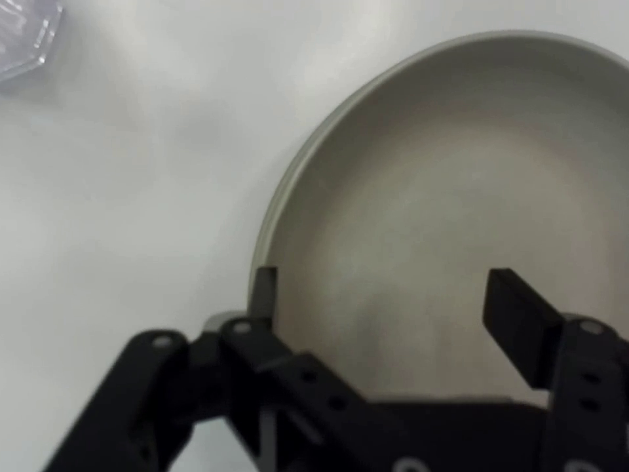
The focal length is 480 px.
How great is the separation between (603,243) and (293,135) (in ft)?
0.554

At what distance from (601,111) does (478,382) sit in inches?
5.66

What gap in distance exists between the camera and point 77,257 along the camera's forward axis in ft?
0.691

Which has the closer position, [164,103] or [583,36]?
[164,103]

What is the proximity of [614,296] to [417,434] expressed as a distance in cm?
21.8

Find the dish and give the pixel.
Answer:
[464, 196]

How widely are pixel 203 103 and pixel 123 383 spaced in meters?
0.152

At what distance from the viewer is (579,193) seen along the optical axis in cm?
24.9

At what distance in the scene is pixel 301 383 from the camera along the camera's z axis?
3.59 inches

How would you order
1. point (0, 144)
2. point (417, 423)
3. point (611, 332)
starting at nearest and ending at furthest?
point (417, 423) → point (611, 332) → point (0, 144)

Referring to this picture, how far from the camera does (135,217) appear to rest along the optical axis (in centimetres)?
21.5

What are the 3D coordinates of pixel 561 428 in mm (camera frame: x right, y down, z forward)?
(40, 31, 80)

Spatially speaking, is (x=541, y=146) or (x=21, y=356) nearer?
(x=21, y=356)

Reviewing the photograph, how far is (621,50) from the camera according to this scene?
0.260 m

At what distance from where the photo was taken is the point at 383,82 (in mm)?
197

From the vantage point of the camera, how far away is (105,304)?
215mm

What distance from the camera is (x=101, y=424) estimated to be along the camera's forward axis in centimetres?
8.5

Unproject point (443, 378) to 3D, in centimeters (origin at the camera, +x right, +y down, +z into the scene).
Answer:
(6.5, 7.2, 24.4)
